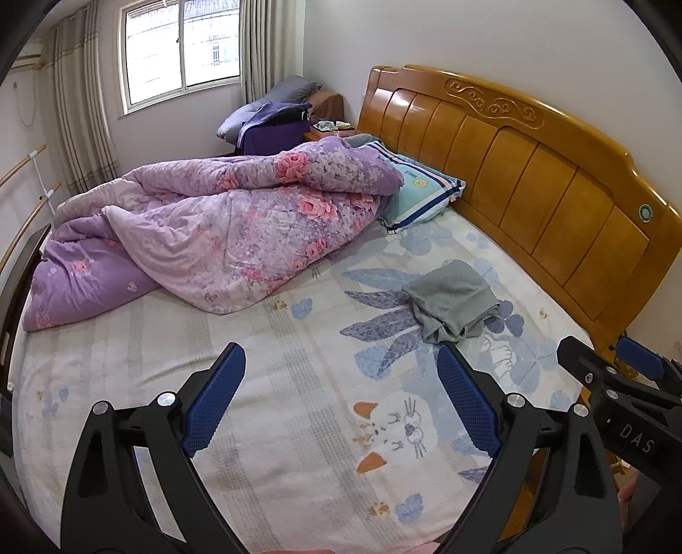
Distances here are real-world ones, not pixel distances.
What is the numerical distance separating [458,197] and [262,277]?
32.94 inches

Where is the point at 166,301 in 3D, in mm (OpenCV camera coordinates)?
(-518, 78, 651)

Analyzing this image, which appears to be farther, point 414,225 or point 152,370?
point 414,225

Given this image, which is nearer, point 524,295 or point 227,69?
point 524,295

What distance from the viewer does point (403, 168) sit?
1.08 metres

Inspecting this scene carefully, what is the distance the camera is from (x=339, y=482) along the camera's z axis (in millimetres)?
379

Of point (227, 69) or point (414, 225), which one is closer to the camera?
point (414, 225)

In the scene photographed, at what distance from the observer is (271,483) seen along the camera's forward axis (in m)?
0.36

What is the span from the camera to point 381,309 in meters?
0.68

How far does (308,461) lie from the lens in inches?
15.99

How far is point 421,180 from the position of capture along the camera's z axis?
99.2 cm

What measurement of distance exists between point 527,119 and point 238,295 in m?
1.10

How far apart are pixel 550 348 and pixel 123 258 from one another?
1.36 m

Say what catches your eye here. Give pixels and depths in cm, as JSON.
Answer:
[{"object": "rumpled purple floral quilt", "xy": [239, 230], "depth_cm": 70.5}]

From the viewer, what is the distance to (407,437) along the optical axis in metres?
0.45

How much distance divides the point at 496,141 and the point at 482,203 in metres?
0.26

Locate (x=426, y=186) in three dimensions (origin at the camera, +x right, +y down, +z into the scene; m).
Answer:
(0.341, -0.353, 0.966)

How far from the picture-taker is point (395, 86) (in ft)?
3.69
